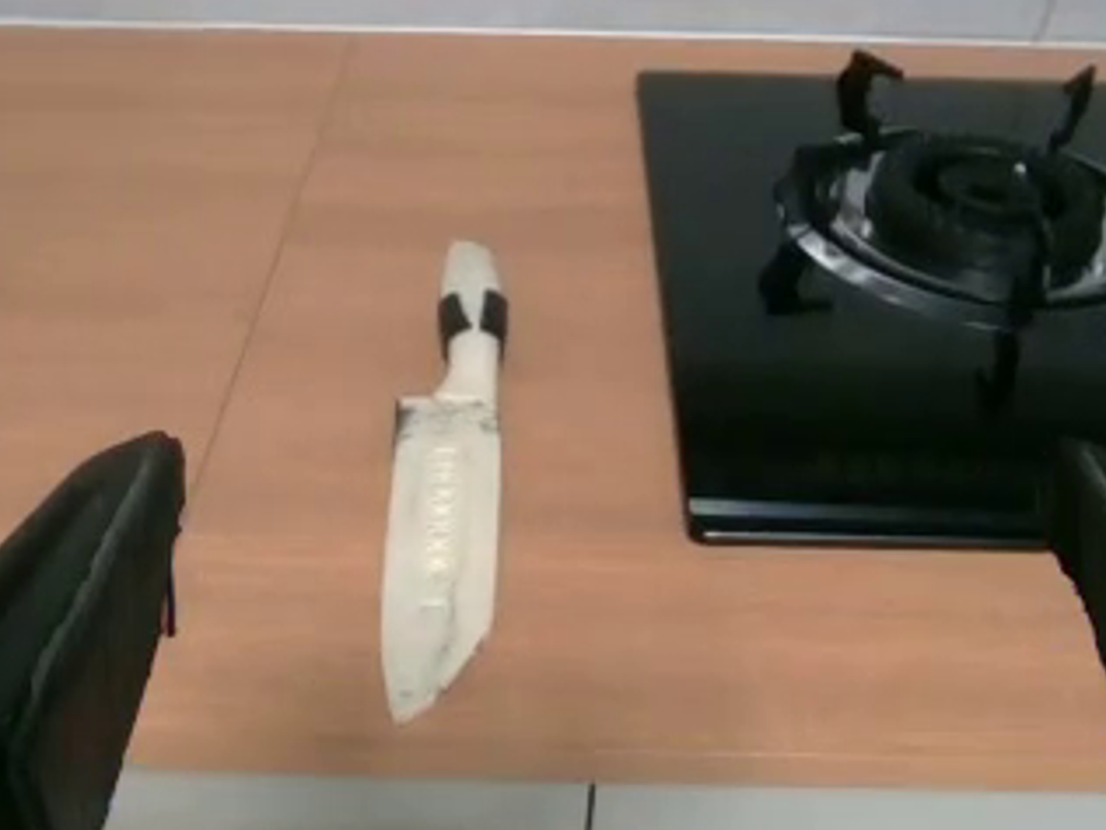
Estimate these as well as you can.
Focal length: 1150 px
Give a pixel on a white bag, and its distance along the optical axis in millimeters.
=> I can't tell, because I don't see any white bag.
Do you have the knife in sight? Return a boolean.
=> true
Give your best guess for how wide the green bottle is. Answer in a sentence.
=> I don't see a green bottle.
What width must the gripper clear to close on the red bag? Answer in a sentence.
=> I don't see the red bag anywhere in the frame.
